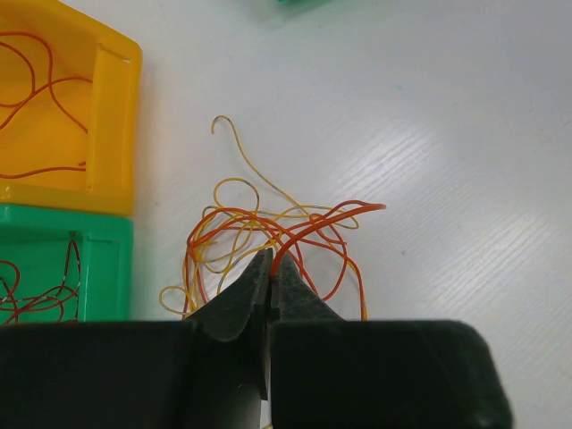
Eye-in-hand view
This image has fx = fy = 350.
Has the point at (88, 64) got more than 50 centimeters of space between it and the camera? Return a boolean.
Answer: false
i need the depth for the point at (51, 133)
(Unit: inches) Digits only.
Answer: 9.9
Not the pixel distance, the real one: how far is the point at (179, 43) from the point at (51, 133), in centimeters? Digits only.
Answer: 11.6
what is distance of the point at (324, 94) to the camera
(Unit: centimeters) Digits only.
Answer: 26.2
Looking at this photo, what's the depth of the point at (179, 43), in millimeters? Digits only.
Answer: 267
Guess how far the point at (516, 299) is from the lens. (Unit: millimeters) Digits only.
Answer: 241
